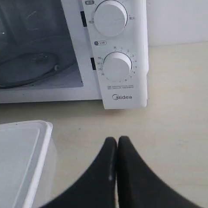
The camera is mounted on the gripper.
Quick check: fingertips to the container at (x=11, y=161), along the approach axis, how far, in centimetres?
roughly 15.5cm
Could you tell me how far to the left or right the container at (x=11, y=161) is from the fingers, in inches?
left 5.9in
